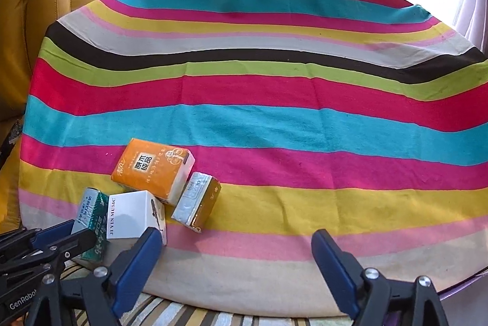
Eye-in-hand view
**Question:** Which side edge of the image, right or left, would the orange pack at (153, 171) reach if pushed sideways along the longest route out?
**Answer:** right

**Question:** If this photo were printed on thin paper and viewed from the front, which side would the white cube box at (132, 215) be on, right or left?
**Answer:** left

